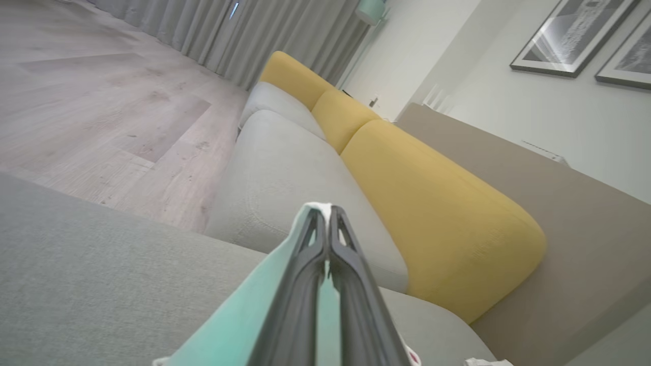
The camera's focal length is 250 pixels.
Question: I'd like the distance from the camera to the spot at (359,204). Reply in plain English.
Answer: The camera is 90.9 cm from the spot at (359,204).

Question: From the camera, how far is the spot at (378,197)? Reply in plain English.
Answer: It's about 110.0 cm away.

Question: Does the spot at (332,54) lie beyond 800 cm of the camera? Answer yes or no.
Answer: No.

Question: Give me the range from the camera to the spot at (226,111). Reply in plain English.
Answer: Around 208.7 cm.

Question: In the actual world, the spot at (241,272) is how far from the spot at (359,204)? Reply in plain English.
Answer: approx 62.5 cm

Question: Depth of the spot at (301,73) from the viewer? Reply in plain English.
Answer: Approximately 248.2 cm.

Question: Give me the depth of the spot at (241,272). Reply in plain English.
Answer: Depth: 33.5 cm.

